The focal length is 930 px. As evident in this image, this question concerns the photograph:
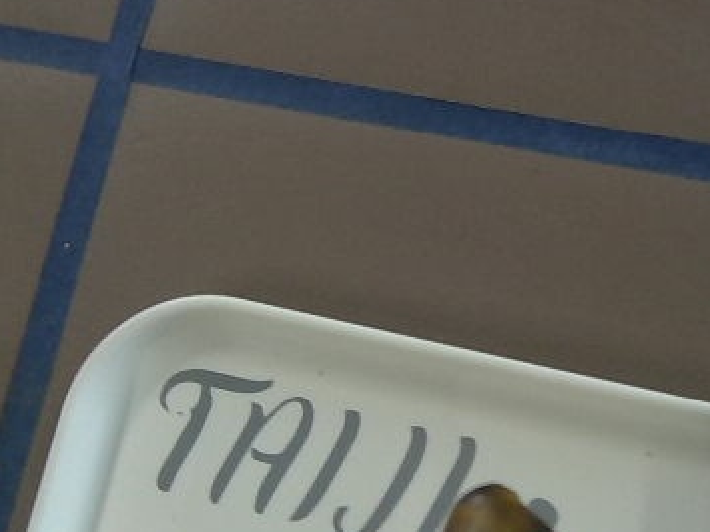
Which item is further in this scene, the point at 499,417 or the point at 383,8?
the point at 383,8

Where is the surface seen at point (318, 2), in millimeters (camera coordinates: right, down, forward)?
(-10, -71, 253)

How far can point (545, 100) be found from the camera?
0.775 ft

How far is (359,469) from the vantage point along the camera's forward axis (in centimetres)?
22.2

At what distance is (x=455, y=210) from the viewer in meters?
0.234

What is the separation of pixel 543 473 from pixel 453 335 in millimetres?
39

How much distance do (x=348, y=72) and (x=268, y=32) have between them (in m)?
0.025

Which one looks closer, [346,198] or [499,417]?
[499,417]

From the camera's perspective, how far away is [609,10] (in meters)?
0.238

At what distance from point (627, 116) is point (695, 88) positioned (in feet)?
0.061

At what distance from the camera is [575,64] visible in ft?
0.777

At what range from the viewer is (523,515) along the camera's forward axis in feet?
0.490

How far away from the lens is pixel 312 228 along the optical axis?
0.239 metres

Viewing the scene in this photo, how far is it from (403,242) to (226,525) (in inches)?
3.19

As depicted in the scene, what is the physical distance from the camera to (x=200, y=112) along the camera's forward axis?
252 mm

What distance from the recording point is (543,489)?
214 mm

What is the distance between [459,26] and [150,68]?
0.275 ft

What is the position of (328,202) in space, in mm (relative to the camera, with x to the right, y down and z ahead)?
(-7, -16, 240)

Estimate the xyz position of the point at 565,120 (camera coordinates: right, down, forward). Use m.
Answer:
(0.054, -0.037, 0.234)

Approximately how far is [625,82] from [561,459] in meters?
0.097
